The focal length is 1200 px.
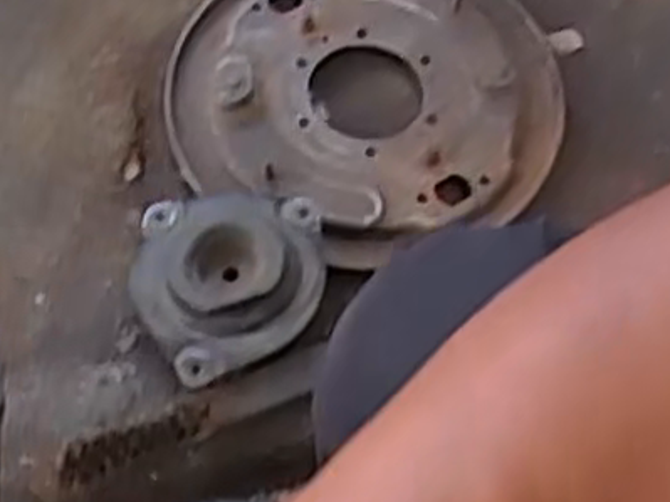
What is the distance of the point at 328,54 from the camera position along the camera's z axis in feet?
3.09

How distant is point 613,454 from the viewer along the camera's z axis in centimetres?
29.3

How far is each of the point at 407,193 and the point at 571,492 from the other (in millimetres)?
614

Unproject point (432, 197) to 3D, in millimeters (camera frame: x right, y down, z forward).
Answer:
(72, -40, 893)

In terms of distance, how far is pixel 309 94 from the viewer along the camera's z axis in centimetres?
92.9

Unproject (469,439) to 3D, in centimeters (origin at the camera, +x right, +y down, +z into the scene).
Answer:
(3.2, 4.5, 28.6)

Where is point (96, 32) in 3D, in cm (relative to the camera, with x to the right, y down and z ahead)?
(-19.3, -17.6, 96.8)

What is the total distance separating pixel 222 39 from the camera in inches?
37.68

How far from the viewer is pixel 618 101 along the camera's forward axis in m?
0.94

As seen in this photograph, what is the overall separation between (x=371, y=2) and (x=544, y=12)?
0.14 m

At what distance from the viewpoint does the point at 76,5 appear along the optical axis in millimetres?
968

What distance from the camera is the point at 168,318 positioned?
796 millimetres

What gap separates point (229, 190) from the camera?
2.850ft

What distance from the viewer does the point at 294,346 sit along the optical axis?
81.3 centimetres

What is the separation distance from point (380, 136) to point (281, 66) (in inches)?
3.76
